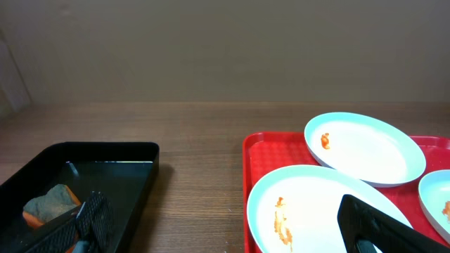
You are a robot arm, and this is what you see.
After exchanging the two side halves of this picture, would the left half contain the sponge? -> no
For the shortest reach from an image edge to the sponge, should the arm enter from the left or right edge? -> left
